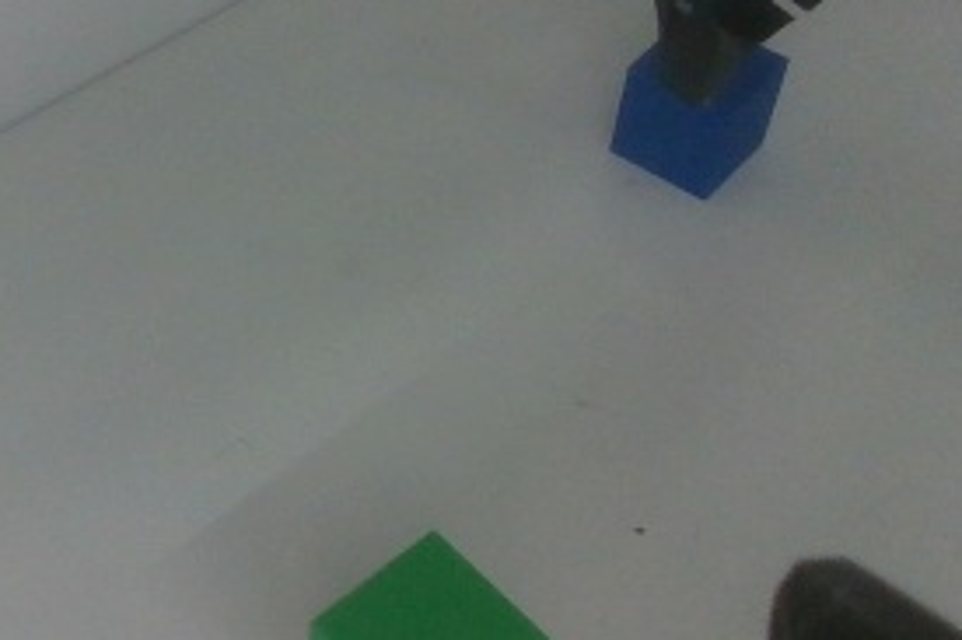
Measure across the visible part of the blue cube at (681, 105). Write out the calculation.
Physical size ≈ 6.8 cm
Endpoints: (622, 86), (765, 134)
Apparent size = √((765 - 622)² + (134 - 86)²) = 151 px
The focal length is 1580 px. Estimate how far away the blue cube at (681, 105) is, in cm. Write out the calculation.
Depth = focal length · physical size / apparent size = 1580 · 6.8 / 151 = 71.2 cm
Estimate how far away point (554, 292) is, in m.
0.686
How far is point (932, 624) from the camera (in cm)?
10.3
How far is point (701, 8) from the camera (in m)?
0.629
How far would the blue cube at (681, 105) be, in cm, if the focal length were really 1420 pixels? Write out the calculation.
Depth = focal length · physical size / apparent size = 1420 · 6.8 / 151 = 63.9 cm
